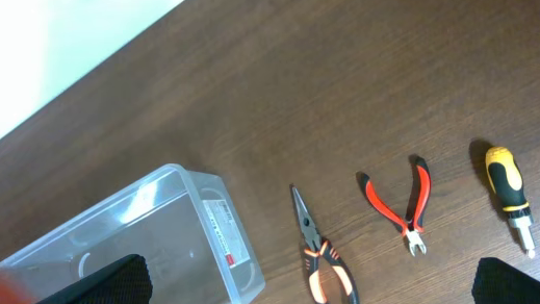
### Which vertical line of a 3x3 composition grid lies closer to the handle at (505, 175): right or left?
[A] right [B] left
A

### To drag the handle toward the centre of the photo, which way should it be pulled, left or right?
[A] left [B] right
A

